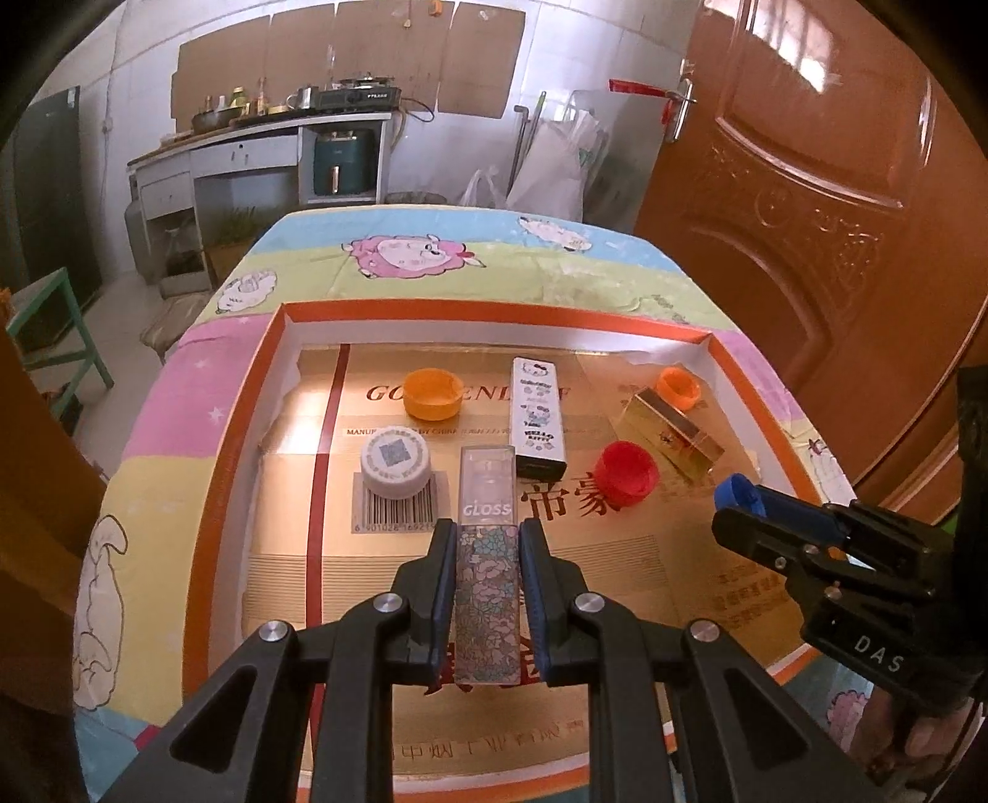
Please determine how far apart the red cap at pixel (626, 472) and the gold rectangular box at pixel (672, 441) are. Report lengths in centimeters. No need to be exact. About 4 centimeters
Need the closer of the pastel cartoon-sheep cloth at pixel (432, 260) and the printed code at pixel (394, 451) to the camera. The printed code
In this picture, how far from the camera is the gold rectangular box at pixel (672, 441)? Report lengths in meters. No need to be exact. About 0.19 meters
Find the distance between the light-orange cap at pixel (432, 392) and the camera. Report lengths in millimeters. About 187 millimeters
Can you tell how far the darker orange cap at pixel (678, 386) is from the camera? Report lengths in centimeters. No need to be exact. About 23 centimeters
